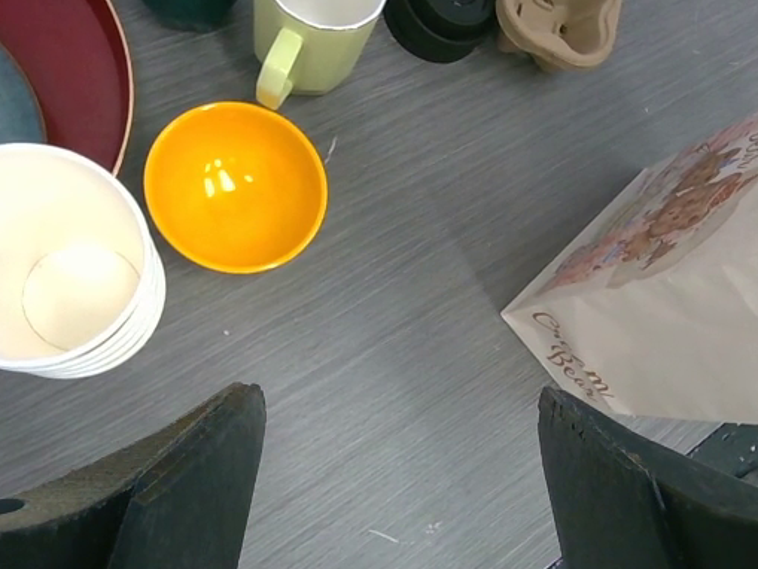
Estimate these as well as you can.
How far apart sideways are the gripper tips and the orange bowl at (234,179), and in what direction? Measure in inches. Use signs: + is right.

-4.6

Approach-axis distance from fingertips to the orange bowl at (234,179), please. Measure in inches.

10.0

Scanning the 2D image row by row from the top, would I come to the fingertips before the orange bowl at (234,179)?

no

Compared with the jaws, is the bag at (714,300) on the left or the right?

right

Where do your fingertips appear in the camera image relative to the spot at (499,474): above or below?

above

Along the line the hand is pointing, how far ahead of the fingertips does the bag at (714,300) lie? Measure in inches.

4.5

